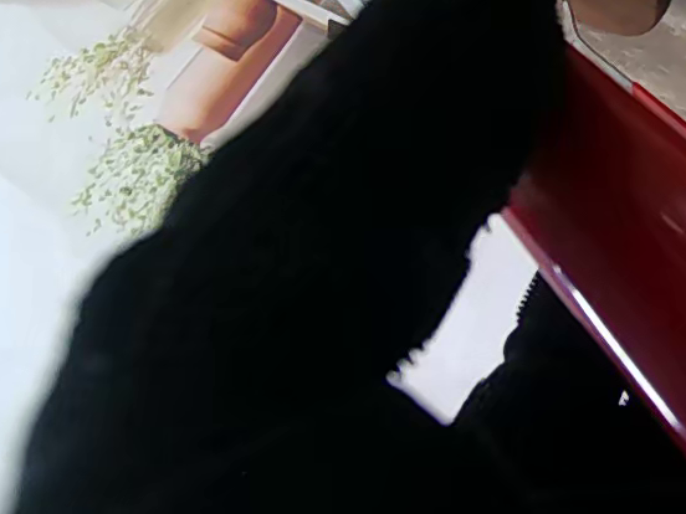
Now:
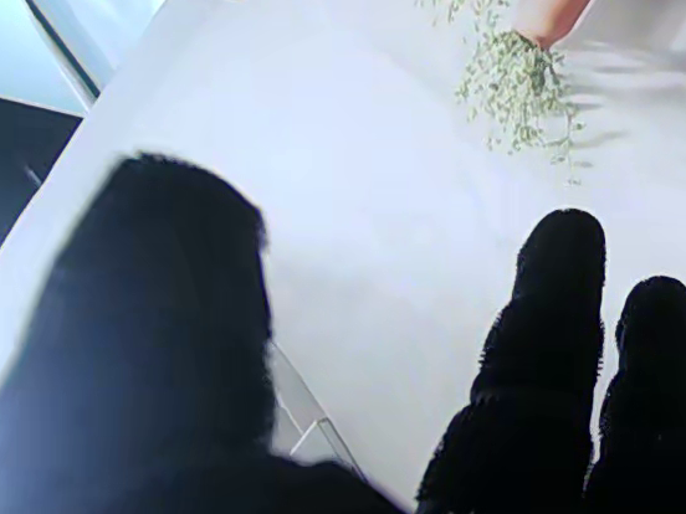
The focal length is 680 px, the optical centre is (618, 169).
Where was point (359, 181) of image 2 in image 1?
out of view
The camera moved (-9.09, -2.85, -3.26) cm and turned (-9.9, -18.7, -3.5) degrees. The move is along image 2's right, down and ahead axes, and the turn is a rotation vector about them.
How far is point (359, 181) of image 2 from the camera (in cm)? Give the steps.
In image 1: out of view, so can't triangulate
Depth ≈ 79.4 cm
